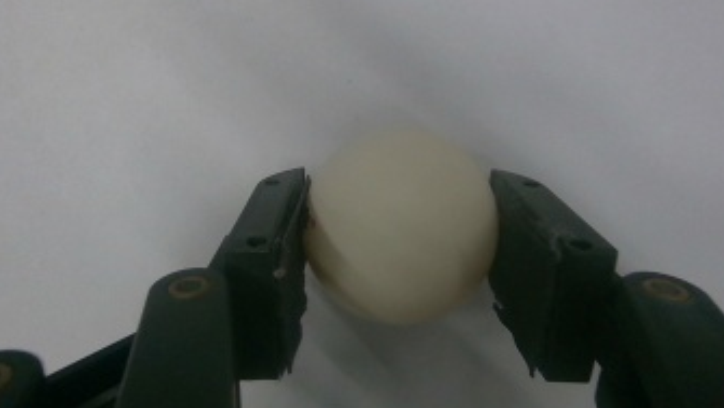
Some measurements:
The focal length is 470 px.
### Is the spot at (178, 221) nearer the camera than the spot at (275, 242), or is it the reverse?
spot at (275, 242)

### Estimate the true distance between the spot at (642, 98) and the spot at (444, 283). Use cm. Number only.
9.2

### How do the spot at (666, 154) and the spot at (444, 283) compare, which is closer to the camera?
spot at (444, 283)

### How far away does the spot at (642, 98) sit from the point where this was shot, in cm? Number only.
13.2

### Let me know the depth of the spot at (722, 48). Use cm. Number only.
13.7

